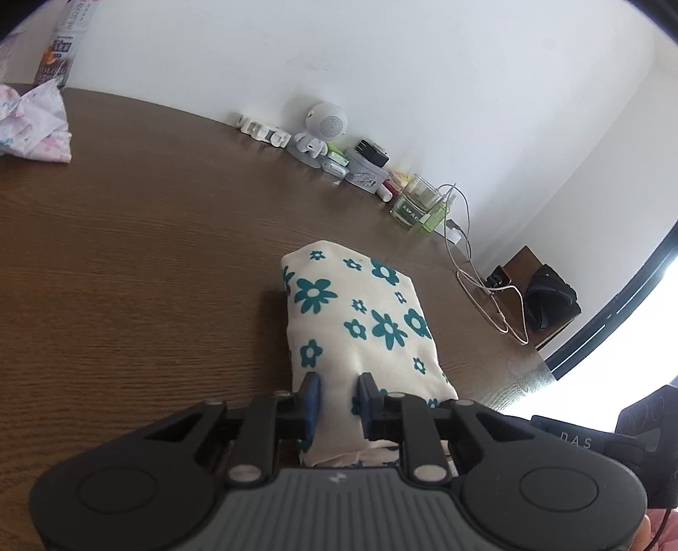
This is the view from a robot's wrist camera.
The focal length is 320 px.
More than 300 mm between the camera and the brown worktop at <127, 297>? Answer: no
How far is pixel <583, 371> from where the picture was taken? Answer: Roughly 1276 mm from the viewpoint.
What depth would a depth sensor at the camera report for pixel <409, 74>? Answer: Roughly 573 mm.
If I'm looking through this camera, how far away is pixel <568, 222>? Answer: 1271 mm.
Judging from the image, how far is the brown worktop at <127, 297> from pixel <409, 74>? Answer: Roughly 735 mm in a straight line.
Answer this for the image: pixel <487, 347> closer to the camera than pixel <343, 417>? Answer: no
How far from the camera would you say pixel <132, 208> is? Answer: Its depth is about 217 mm.
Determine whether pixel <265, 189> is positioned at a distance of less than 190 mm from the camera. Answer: no
